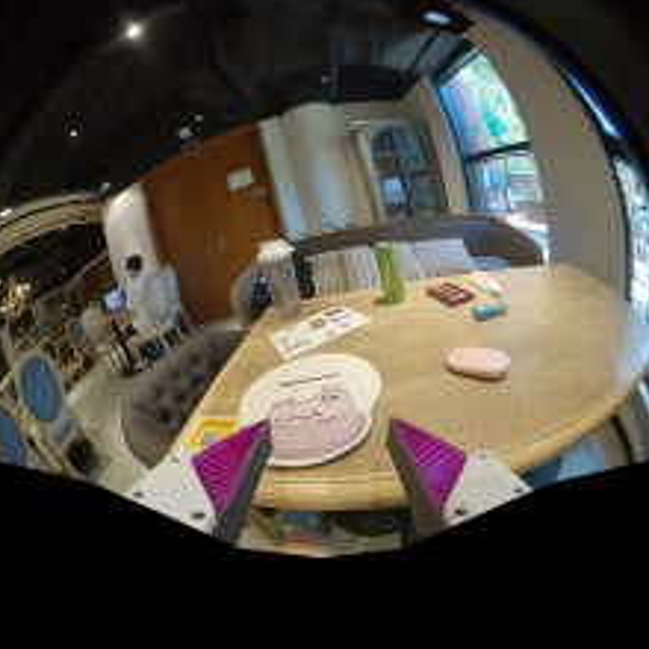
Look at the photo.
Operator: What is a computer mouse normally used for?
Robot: It is used to move the pointer and click on things on a computer.
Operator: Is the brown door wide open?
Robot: No, it's closed.
Operator: Let me know the depth of the pink mouse seen at (479,364).
Robot: Depth: 33 cm.
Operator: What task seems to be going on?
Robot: Handling items on a table
